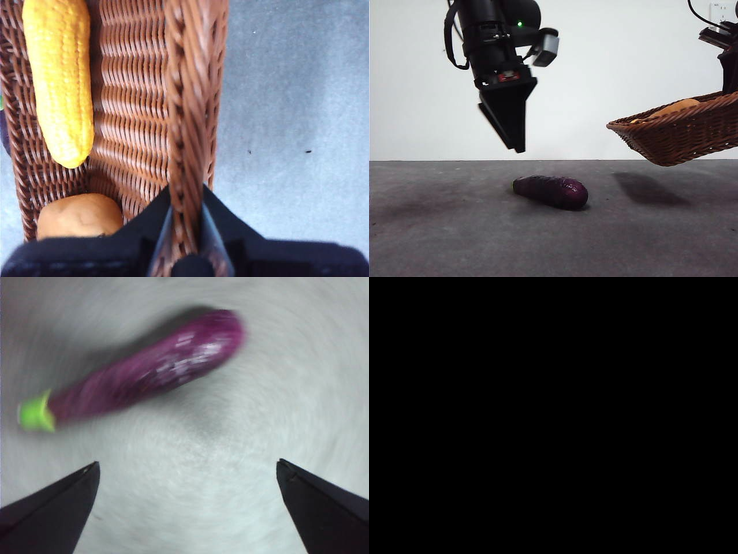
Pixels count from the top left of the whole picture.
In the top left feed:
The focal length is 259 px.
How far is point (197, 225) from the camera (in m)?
0.10
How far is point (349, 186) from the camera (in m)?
0.23
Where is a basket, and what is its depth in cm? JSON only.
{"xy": [138, 103], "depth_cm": 18.0}
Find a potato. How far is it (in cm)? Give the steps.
Location: (80, 216)
Endpoints: (38, 218), (120, 213)
Size in pixels = √((120 − 38)² + (218 − 213)²) = 82 px
Real size ≈ 6.6 cm
Distance = focal length × real size / size in pixels = 259 × 6.6 / 82 = 20.8 cm
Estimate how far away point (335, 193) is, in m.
0.24
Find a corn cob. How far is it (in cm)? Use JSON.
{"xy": [59, 74], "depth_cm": 18.3}
